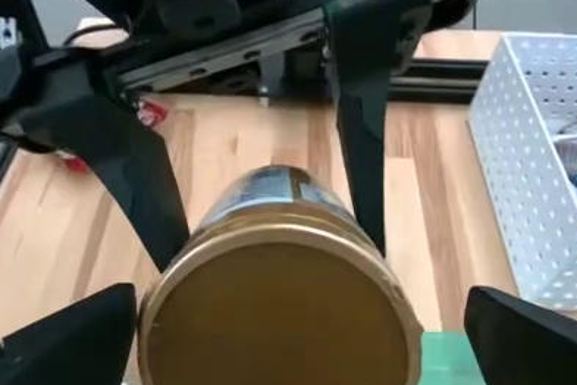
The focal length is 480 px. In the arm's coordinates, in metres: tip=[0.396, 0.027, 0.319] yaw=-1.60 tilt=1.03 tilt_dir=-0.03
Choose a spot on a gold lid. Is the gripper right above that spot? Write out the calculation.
Gold lid: pixel (281, 346)
Where the gripper would land: (306, 304)
Offset right in the image ≈ -0.007 m
Offset up in the image ≈ -0.011 m
Image right, in the arm's axes = (cos(yaw), sin(yaw)) = (cos(-1.60), sin(-1.60)) = (-0.029, -1.000)
Image up, in the arm's axes = (-sin(yaw), cos(yaw)) = (1.000, -0.029)
Move = offset right × image right + offset up × image up = -0.007 × (-0.029, -1.000) + (-0.011) × (1.000, -0.029) = (-0.011, 0.007) m
Goal = tip + move = (0.396, 0.027) + (-0.011, 0.007) = (0.385, 0.034) m
Length of the move = √((-0.011)² + 0.007²) = 0.013 m
Lined up (within 0.02 m)? 0.013 < 0.02, so yes
